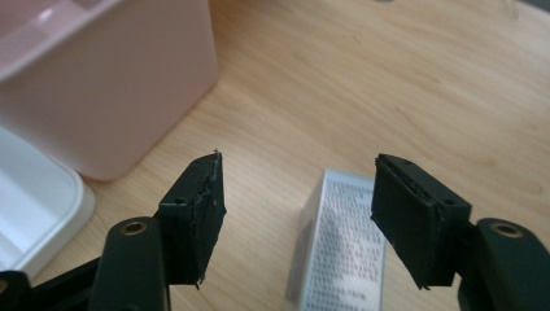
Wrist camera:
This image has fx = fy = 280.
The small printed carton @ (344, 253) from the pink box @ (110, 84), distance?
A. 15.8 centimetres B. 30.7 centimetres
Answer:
A. 15.8 centimetres
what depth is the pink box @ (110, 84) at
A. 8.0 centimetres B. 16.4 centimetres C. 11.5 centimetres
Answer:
B. 16.4 centimetres
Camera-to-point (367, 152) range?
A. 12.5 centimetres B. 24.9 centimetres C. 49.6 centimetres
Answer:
B. 24.9 centimetres
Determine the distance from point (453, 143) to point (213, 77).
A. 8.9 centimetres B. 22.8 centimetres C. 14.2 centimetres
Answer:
B. 22.8 centimetres
